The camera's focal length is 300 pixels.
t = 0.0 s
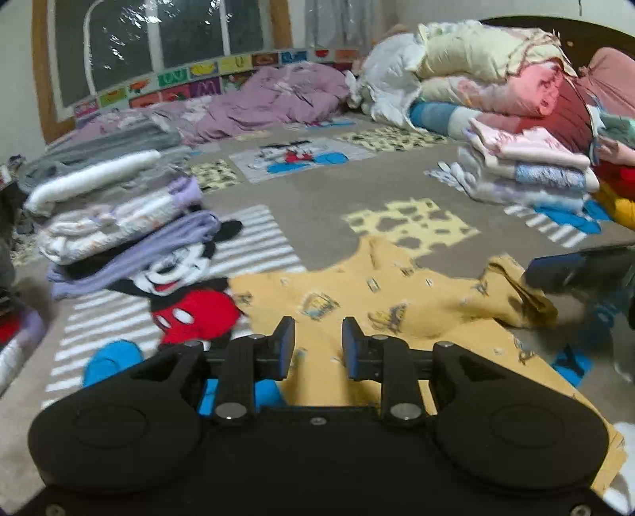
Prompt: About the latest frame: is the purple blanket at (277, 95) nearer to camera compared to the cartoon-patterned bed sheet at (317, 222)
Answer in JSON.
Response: {"estimate": false}

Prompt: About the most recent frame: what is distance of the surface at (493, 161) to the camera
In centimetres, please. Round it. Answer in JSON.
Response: {"estimate_cm": 35}

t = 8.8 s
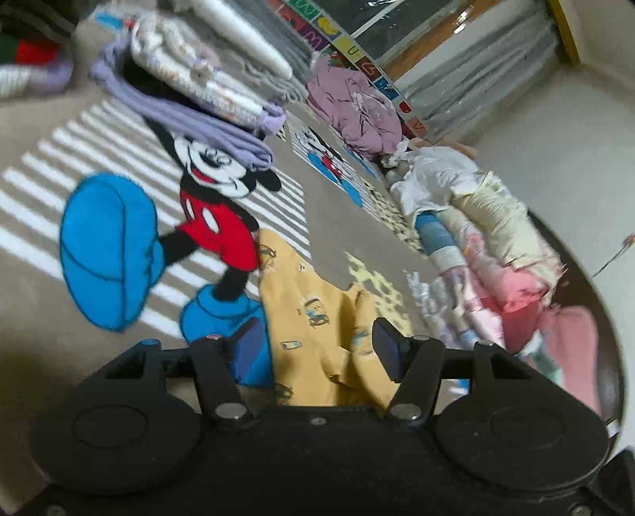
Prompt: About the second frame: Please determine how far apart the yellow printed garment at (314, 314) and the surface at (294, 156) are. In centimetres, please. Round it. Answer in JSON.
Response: {"estimate_cm": 37}

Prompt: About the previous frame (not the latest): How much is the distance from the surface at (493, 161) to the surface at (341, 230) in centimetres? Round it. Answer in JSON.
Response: {"estimate_cm": 24}

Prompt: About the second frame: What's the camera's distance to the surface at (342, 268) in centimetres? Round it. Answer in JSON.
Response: {"estimate_cm": 39}

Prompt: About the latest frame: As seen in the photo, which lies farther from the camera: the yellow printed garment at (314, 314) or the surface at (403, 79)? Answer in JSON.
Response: {"estimate": "surface at (403, 79)"}

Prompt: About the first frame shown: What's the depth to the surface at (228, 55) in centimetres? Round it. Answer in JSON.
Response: {"estimate_cm": 126}

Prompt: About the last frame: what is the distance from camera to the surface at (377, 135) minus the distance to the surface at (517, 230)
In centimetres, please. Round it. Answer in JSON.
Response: {"estimate_cm": 54}

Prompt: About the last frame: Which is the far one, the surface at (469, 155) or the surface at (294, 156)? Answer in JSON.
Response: {"estimate": "surface at (469, 155)"}

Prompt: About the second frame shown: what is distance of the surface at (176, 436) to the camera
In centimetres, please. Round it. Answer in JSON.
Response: {"estimate_cm": 5}

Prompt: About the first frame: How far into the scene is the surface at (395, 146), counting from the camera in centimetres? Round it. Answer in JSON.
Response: {"estimate_cm": 70}

